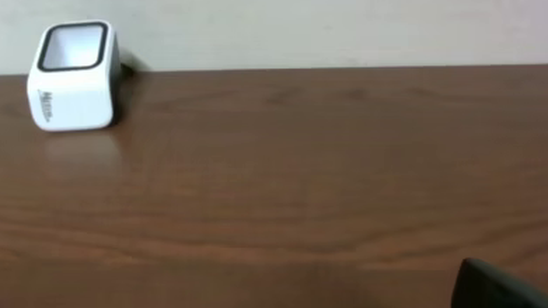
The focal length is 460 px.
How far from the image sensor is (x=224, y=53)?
23.74 inches

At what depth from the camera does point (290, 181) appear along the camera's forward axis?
40.2cm

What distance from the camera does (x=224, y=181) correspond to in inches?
15.84

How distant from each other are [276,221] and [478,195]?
0.164m

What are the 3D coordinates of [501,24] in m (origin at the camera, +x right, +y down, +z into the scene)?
(0.278, -0.161, 0.594)

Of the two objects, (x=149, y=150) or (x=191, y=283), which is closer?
(x=191, y=283)

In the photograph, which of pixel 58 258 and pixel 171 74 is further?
pixel 171 74

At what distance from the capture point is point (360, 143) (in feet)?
1.480

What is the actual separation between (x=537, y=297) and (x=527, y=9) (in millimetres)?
599

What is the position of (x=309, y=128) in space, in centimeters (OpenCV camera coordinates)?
(3.4, -2.7, 47.7)

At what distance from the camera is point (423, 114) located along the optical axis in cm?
49.7

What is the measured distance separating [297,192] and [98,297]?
0.178 m

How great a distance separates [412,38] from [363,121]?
179 mm

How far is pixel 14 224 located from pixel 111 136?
14.2cm

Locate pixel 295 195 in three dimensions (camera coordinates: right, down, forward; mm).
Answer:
(16, 34, 386)

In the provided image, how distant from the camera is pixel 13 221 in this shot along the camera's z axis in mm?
357

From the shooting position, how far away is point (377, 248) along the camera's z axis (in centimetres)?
33.7

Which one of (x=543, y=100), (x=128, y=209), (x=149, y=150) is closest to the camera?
(x=128, y=209)

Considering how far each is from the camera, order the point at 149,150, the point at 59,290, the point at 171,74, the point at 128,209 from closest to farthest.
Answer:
the point at 59,290 → the point at 128,209 → the point at 149,150 → the point at 171,74

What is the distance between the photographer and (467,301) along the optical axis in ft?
0.320

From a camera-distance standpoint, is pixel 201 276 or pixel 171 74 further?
pixel 171 74

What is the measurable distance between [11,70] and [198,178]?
1.272ft

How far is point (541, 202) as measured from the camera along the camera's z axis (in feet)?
1.252
